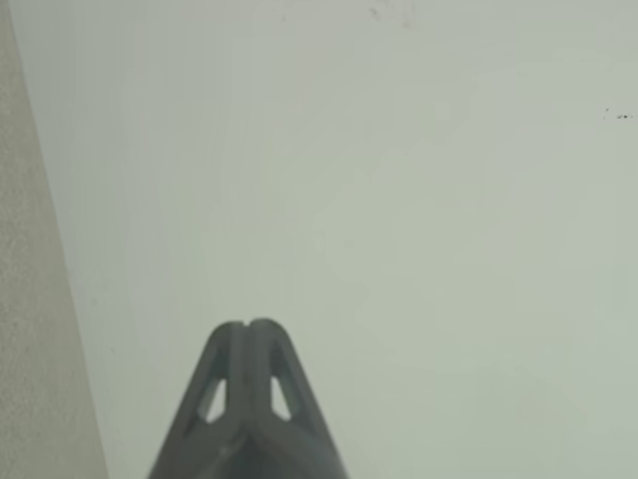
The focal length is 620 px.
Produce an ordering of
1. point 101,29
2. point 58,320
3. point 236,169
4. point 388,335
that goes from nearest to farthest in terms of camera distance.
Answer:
point 58,320, point 101,29, point 236,169, point 388,335

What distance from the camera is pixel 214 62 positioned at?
0.56 m

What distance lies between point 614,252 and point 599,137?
0.451ft

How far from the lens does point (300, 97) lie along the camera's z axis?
585mm

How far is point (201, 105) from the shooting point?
0.58 m

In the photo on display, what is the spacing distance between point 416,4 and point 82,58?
0.964ft

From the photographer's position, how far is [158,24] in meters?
0.54

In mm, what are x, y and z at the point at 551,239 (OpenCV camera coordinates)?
(243, 1, 677)

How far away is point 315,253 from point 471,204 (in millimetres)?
168

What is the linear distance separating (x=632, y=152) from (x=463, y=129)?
0.17 meters

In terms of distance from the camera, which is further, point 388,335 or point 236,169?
point 388,335

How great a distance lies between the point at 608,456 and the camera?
0.81 metres

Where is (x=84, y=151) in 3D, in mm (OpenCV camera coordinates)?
(-227, -86, 592)

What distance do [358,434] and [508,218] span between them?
344 mm

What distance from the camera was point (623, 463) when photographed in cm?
81.2

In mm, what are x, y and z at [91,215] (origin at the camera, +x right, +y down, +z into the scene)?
(-234, -25, 625)

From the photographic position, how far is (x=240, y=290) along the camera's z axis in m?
0.69

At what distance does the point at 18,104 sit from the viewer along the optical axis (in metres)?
0.34

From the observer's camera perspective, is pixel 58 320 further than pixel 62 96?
No

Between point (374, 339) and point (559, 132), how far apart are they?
0.29 metres

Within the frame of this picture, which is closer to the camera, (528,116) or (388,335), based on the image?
(528,116)

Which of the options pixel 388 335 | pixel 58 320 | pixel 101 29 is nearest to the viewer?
pixel 58 320

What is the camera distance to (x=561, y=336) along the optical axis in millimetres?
741
